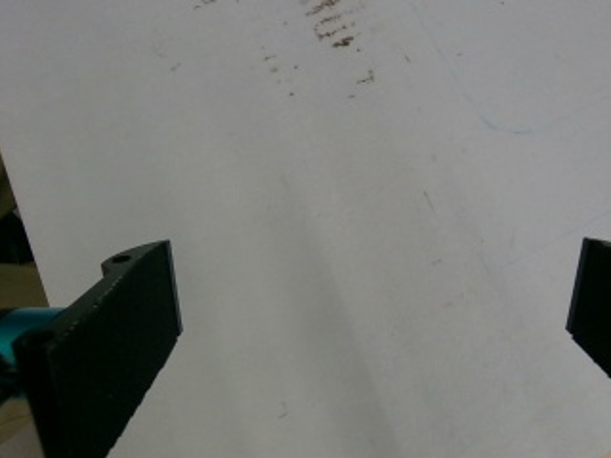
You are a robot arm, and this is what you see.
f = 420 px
200mm — is the point at (x=289, y=149) closer than that to the camera? no
400mm — is the point at (x=304, y=258) closer than that to the camera? yes
600mm — is the point at (x=331, y=195) closer than that to the camera? yes
200mm — is the point at (x=354, y=235) closer than that to the camera? no
500mm — is the point at (x=294, y=367) closer than that to the camera? yes
